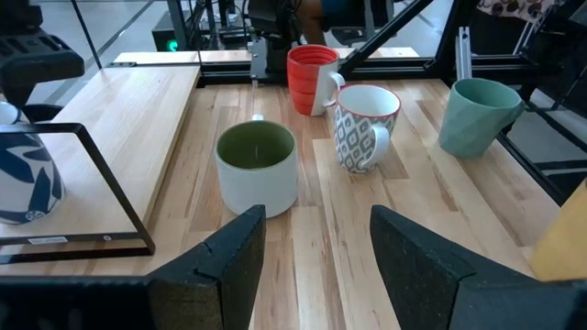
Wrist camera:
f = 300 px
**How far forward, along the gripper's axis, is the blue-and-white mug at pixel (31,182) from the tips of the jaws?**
0.168 m.

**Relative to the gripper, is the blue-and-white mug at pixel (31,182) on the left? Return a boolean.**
True

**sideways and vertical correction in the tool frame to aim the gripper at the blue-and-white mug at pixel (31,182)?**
0.269 m left, 0.057 m down.

